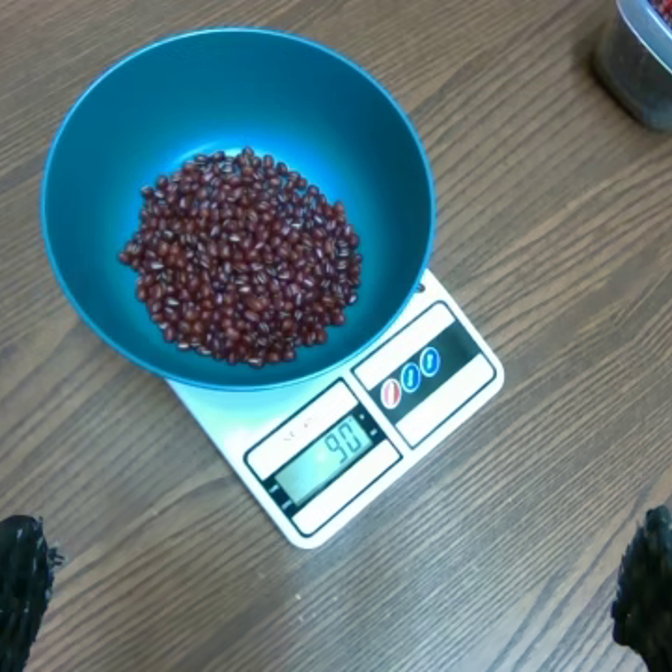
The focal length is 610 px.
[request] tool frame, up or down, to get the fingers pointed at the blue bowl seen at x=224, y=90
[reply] Up
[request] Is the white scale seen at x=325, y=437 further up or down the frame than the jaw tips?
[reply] Up
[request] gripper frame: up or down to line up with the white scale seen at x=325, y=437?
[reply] Down
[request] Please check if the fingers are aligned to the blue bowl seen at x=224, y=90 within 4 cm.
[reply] Nope
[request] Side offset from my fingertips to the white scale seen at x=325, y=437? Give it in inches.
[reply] 0.4 in left
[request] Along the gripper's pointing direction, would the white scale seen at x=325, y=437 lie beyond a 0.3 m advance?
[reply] Nope
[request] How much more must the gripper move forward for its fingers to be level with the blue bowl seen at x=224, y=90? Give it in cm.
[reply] Approximately 25.6 cm
